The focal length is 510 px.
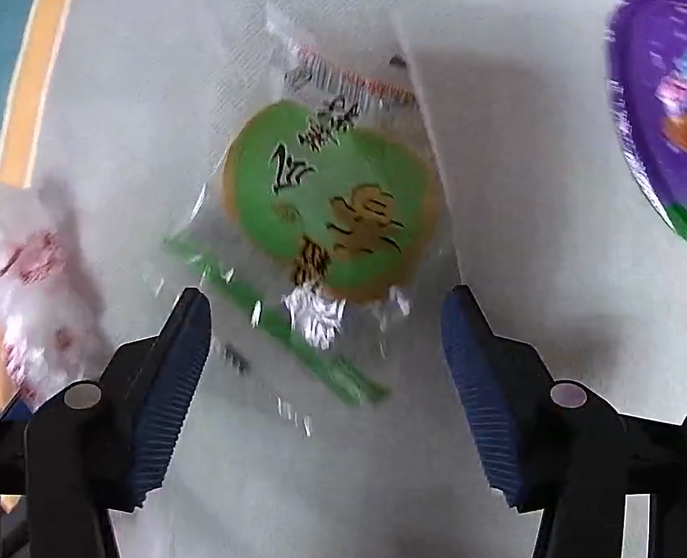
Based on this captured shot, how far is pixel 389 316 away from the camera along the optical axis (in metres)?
0.14

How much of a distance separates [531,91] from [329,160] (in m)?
0.06

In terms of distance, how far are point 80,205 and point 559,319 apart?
0.625ft

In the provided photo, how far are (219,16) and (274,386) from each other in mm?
132

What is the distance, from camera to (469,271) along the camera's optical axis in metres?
0.13

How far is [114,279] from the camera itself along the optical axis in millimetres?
191

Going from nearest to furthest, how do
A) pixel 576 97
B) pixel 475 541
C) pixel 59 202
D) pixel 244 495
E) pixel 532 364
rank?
pixel 532 364 < pixel 576 97 < pixel 475 541 < pixel 244 495 < pixel 59 202

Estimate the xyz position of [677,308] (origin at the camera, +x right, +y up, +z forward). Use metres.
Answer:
(0.086, -0.012, 0.110)

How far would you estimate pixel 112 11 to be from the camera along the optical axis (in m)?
0.19

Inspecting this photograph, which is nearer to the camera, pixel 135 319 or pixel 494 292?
pixel 494 292

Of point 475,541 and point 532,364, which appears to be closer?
point 532,364

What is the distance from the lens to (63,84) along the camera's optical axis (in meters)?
0.20

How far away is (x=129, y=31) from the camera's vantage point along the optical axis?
0.18 meters

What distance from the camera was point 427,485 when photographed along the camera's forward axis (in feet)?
0.48

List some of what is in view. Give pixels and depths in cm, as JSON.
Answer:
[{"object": "green snack wrapper", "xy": [325, 209], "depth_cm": 11.0}, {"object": "white paper napkin", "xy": [507, 103], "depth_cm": 12.2}]

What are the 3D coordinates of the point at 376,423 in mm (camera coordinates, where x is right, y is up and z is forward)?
(10, -45, 150)

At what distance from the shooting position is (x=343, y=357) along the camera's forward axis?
0.491 feet
